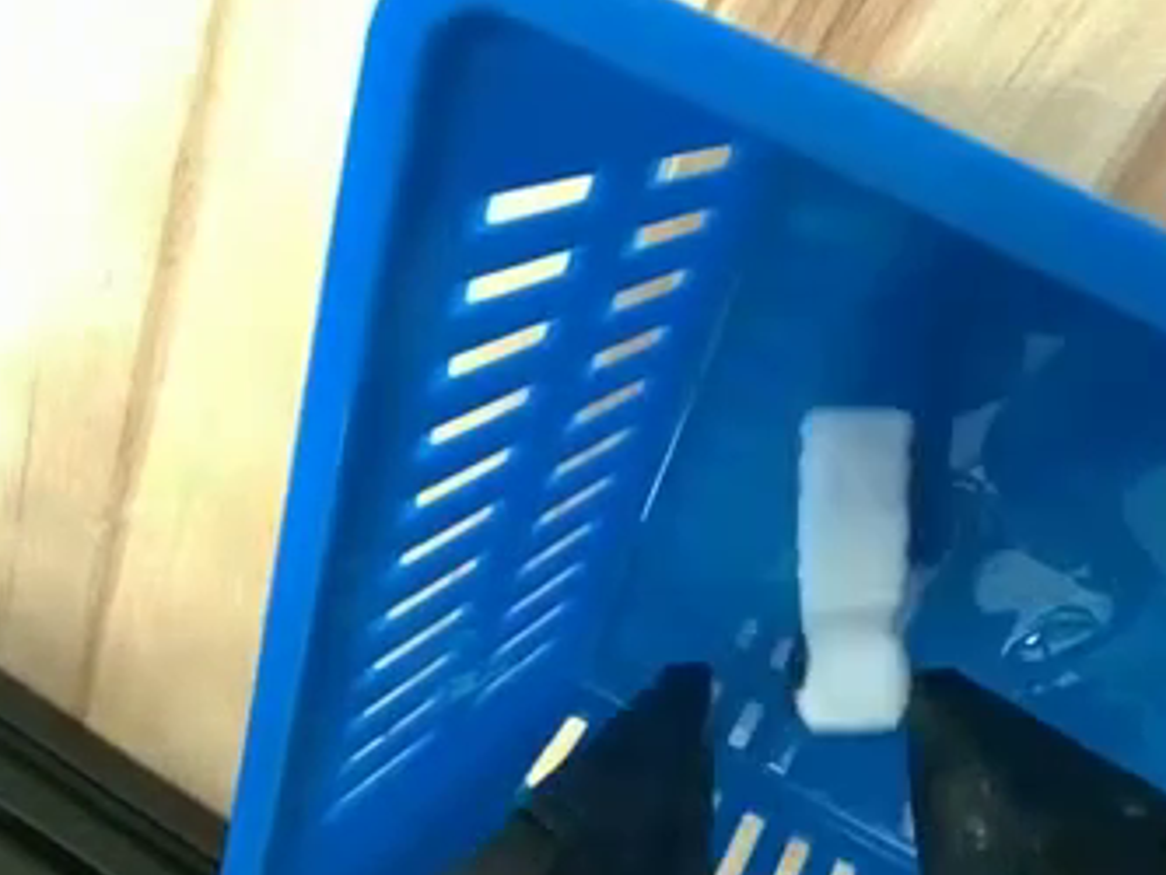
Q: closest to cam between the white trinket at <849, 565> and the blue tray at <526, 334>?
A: the blue tray
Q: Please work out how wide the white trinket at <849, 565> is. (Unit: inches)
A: 0.5 in
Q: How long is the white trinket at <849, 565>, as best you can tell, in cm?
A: 3.6 cm
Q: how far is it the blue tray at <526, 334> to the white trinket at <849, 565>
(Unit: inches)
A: 1.8 in
